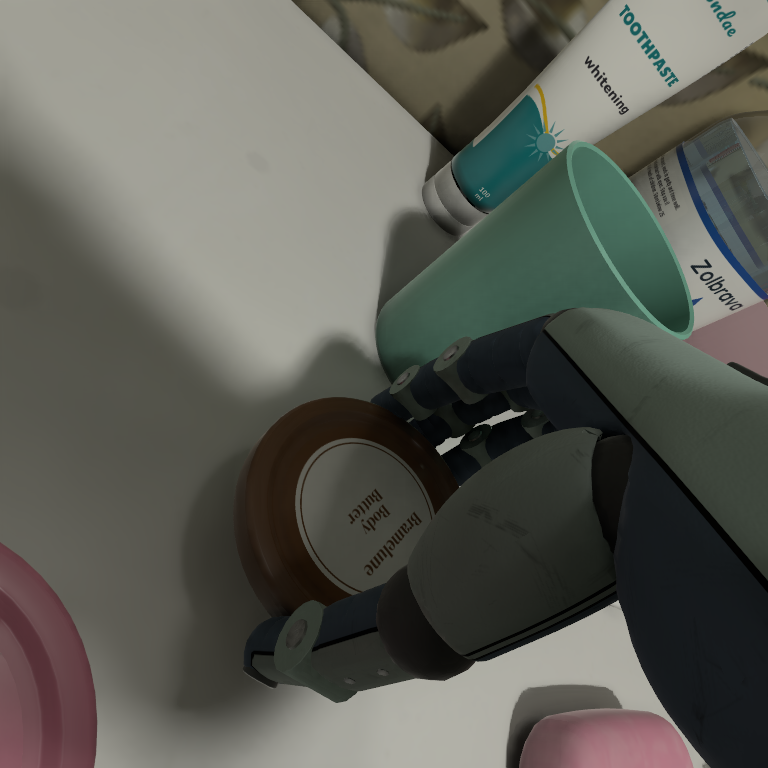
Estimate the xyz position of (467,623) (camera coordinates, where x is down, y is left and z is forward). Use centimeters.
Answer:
(3.5, -1.2, 8.3)

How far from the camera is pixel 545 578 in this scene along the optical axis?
0.252ft

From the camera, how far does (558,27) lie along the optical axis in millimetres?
298

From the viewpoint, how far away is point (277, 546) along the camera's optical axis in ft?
0.43

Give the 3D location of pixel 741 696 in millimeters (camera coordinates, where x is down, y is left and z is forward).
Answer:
(29, -34, 54)

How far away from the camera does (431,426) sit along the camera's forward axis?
0.587ft

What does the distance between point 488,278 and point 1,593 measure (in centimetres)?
15.7

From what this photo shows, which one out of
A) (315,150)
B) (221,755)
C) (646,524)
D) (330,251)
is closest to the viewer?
(646,524)

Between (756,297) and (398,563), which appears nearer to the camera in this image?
(398,563)

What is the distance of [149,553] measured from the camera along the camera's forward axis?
0.15 m

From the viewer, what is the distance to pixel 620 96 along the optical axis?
0.25 meters

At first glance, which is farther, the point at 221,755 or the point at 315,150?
the point at 315,150

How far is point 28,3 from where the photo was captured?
0.19 m

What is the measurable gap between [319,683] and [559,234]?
13.6cm

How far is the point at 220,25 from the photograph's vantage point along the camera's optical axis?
25.4 centimetres

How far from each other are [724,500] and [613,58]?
0.25 meters

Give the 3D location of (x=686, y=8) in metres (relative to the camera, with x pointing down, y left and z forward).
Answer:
(-0.151, -0.122, 0.232)

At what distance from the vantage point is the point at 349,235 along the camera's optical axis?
25.7 cm

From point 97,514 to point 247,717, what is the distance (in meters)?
0.07

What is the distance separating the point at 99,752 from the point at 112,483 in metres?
0.06

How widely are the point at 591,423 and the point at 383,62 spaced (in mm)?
302

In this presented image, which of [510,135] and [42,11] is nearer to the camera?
[42,11]

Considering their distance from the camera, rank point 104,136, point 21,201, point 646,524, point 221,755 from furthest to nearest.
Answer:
point 104,136 → point 21,201 → point 221,755 → point 646,524
